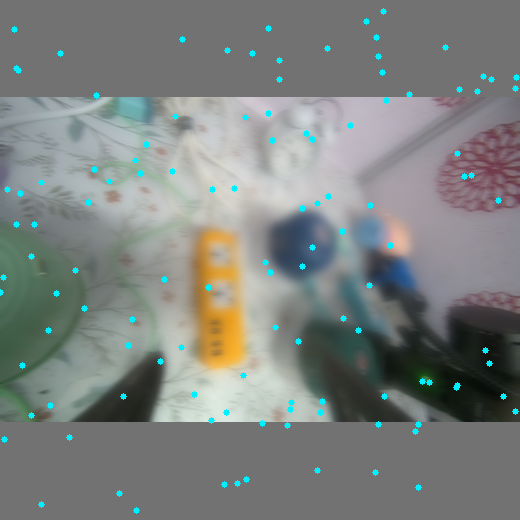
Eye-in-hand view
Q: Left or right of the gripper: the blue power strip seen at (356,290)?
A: right
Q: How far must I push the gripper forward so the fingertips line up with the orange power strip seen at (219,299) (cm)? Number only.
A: 11.4
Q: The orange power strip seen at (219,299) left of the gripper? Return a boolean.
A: true
